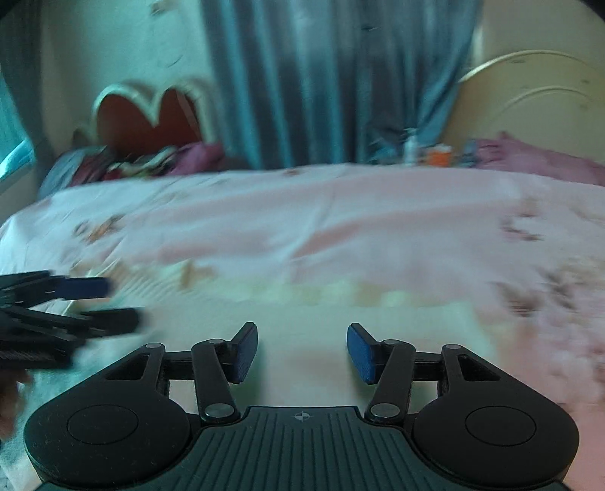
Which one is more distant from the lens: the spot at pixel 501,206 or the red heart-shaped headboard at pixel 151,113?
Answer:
The red heart-shaped headboard at pixel 151,113.
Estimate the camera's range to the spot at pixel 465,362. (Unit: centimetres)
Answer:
7.7 centimetres.
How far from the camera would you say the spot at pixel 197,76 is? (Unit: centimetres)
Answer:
128.4 centimetres.
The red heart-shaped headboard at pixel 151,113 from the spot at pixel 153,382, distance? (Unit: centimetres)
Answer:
191.6 centimetres.
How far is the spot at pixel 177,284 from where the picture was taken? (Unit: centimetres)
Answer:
25.4 centimetres.
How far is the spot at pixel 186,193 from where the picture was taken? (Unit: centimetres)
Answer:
39.0 centimetres.
